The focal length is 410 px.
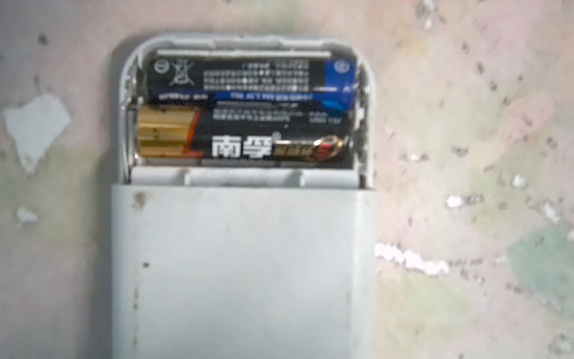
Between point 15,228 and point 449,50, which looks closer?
point 15,228

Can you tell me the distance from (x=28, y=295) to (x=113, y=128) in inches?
1.62

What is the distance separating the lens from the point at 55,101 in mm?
87

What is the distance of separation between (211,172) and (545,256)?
0.098 meters

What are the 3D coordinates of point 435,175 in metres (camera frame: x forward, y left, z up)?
(0.113, -0.038, 0.001)

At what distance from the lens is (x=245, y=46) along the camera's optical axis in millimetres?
91

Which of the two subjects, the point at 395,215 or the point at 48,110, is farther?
the point at 395,215

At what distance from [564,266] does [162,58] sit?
121mm

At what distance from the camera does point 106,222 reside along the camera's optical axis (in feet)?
0.299

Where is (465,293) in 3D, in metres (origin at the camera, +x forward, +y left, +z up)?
(0.117, -0.047, -0.029)

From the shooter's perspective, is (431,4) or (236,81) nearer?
(236,81)

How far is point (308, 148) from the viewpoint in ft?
0.279

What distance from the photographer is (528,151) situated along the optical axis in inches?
4.74

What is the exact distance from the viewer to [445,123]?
0.114 metres

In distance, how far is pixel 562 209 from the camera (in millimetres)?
124

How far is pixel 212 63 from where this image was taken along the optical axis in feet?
0.276
